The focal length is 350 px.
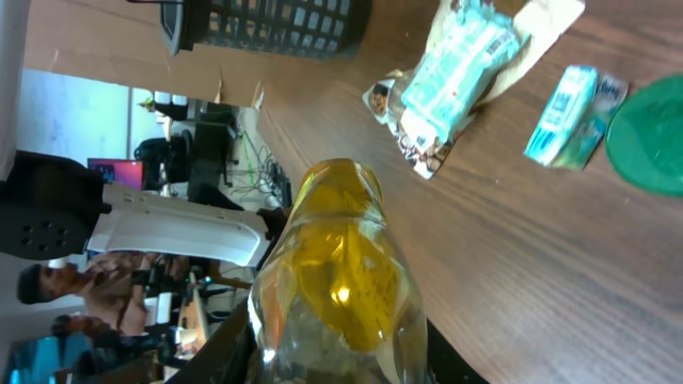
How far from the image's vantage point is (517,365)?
33.3cm

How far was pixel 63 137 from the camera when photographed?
3.199 meters

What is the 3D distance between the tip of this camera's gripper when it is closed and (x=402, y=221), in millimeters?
389

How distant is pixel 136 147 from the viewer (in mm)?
3479

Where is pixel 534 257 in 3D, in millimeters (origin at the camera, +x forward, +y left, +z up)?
(324, -184, -64)

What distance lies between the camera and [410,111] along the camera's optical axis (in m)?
0.394

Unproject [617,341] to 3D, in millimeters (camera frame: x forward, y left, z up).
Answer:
(268, -219, -119)

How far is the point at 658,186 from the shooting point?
0.186 m

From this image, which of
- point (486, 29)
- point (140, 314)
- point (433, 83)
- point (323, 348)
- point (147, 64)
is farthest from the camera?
point (140, 314)

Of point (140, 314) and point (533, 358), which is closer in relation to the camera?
point (533, 358)

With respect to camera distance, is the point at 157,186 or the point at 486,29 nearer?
the point at 486,29

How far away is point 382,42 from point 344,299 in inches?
20.57

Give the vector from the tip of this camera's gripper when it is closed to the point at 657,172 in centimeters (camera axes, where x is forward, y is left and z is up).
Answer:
(9.2, -17.5, 4.5)

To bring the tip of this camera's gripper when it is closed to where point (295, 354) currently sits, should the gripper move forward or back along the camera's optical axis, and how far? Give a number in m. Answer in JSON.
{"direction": "back", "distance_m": 0.028}

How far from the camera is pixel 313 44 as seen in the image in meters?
0.538

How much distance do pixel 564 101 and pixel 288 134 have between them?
0.618m

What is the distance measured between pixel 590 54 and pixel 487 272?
0.222 m

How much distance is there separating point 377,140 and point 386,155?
34mm

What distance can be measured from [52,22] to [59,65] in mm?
88

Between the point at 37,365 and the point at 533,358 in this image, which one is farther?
the point at 37,365

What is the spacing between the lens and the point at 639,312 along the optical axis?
0.845 ft

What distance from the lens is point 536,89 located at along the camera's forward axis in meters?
0.327

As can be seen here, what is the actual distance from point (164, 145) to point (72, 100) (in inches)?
33.52

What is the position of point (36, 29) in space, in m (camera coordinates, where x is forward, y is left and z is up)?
(0.695, 0.611, 0.326)

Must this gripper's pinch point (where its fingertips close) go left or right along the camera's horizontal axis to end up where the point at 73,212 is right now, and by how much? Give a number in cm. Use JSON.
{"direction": "left", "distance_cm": 25.4}

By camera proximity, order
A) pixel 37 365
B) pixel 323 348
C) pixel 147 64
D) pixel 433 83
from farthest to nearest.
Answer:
pixel 37 365
pixel 147 64
pixel 433 83
pixel 323 348

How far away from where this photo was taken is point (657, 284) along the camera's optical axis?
9.82 inches
